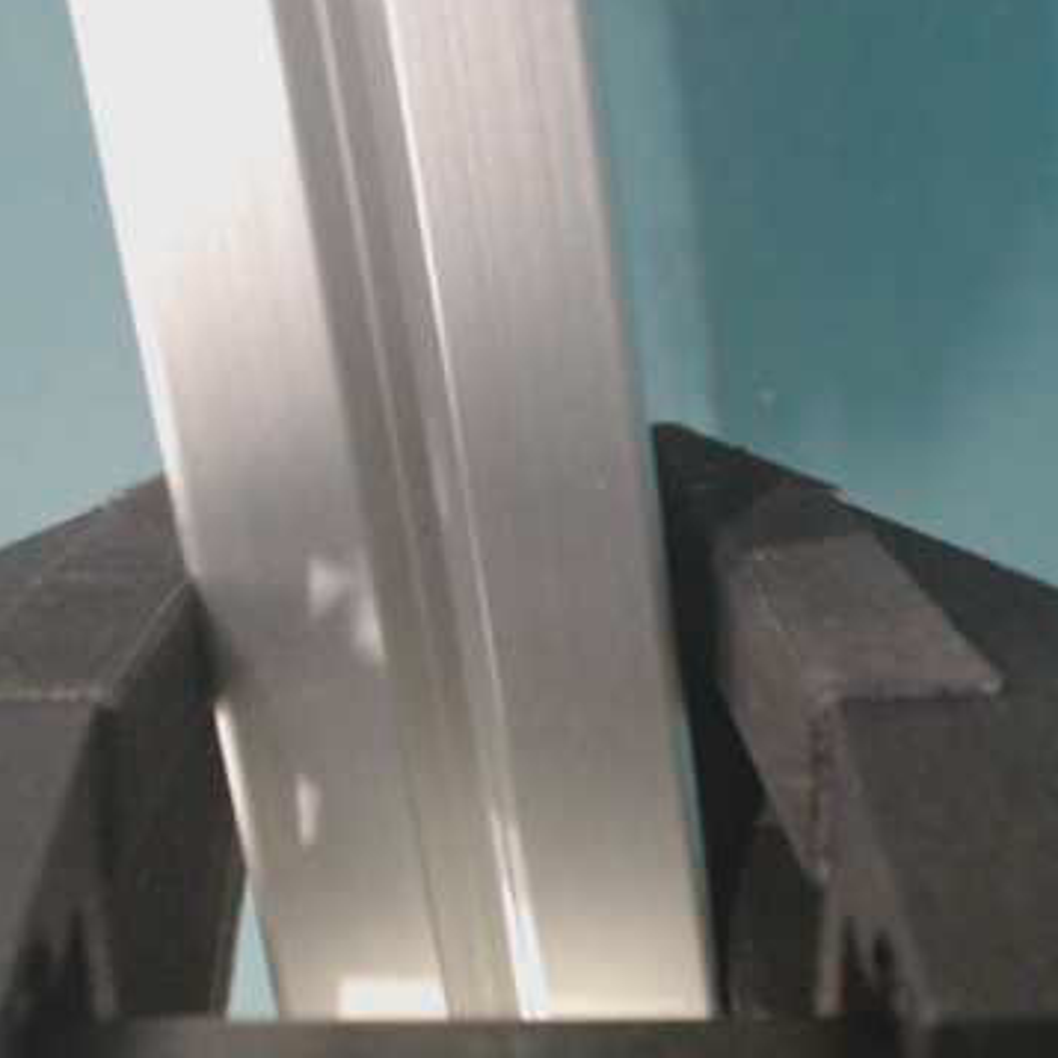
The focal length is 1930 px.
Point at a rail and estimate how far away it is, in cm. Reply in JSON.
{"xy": [383, 407], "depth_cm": 11.4}
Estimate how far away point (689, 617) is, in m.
0.134
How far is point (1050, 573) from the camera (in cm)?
29.3
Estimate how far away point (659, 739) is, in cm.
11.8
